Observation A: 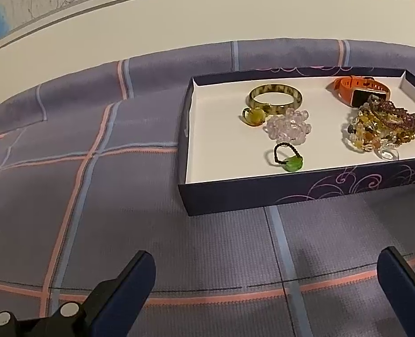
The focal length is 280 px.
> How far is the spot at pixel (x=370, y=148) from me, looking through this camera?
0.22 m
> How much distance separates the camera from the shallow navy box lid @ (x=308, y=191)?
0.18 m
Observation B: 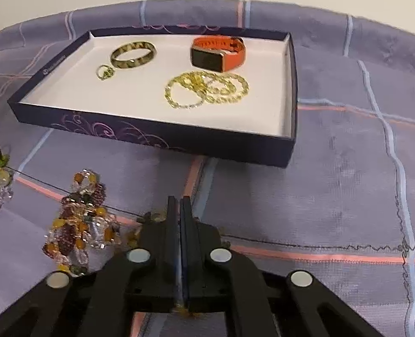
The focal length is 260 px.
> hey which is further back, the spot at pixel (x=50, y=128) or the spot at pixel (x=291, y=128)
The spot at pixel (x=50, y=128)
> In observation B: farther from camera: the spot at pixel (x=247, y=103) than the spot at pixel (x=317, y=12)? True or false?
False
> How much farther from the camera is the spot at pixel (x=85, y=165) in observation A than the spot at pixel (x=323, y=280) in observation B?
0.13 m
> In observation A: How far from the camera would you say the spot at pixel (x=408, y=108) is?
0.27 m
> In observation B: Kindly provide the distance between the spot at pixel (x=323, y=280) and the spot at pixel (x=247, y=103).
0.17 m
